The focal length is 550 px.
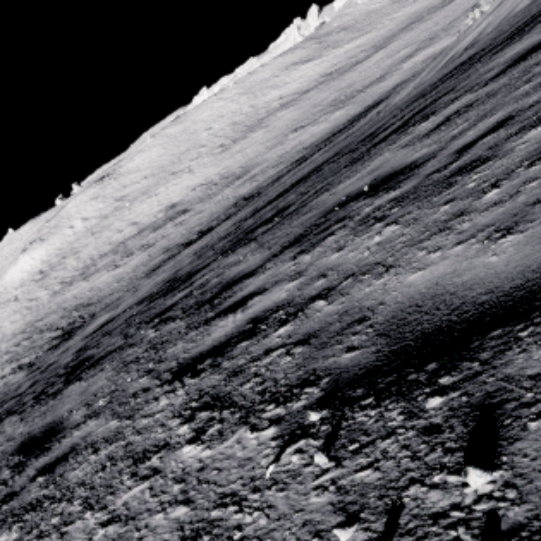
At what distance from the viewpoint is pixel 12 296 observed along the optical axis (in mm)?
67236

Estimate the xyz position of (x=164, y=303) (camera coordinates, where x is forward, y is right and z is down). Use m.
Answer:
(8.92, -1.76, 0.55)

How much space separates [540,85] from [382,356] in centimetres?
371

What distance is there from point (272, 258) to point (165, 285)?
6931 millimetres

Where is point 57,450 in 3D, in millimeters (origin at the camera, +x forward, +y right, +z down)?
(4115, -1718, 1441)

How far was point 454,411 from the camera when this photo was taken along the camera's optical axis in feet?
5.04

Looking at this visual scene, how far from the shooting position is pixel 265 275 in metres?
5.20

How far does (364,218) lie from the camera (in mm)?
4644

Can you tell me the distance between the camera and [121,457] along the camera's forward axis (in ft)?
9.72

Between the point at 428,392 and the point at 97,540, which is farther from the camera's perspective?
the point at 97,540

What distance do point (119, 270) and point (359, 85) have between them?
24.6 m

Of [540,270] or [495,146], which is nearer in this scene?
[540,270]

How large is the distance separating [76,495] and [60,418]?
2.73 m

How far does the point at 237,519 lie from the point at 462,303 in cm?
116

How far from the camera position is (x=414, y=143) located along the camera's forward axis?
6.51 m

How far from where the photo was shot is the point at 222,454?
7.16 ft

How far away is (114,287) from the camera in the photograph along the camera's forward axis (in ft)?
117

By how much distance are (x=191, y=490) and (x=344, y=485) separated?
0.80 metres

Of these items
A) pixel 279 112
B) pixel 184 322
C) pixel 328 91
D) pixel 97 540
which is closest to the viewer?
pixel 97 540

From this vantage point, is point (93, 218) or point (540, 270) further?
point (93, 218)

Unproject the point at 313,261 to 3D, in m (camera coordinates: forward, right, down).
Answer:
(4.42, 0.32, -0.04)

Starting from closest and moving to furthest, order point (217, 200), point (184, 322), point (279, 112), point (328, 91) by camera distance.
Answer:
point (184, 322)
point (217, 200)
point (328, 91)
point (279, 112)

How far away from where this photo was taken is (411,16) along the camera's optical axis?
6776 centimetres
